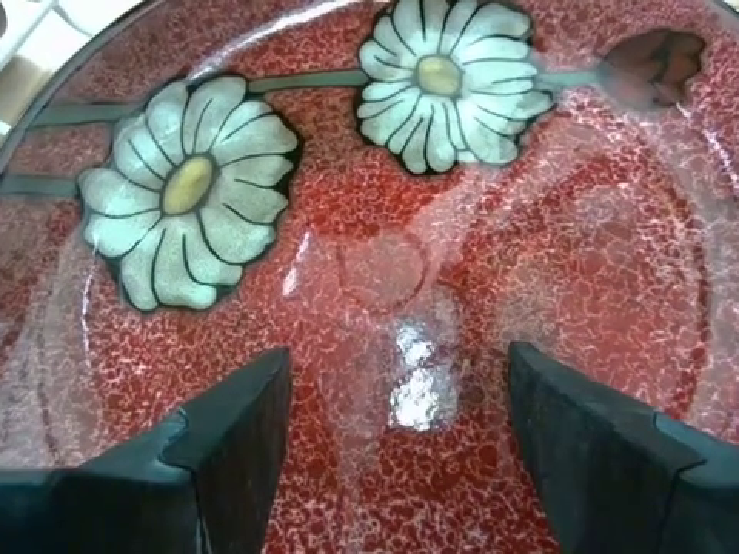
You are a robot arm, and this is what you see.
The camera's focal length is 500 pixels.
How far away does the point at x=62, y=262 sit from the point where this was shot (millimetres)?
Around 132 millimetres.
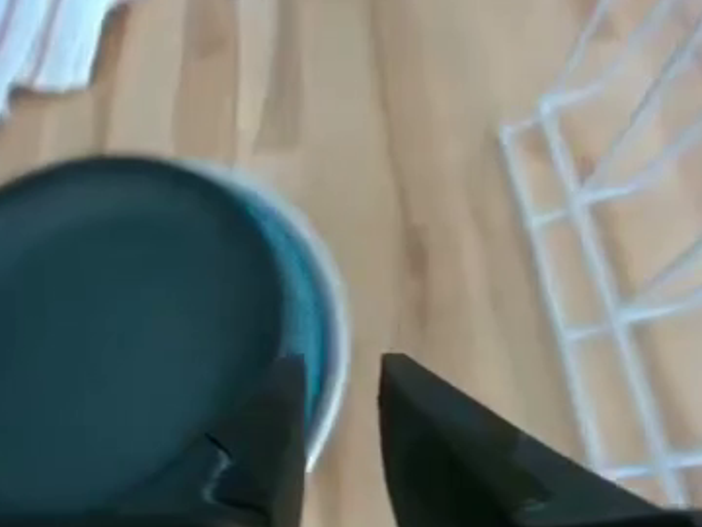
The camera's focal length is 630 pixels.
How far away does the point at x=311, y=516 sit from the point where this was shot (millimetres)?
Around 294 millimetres.
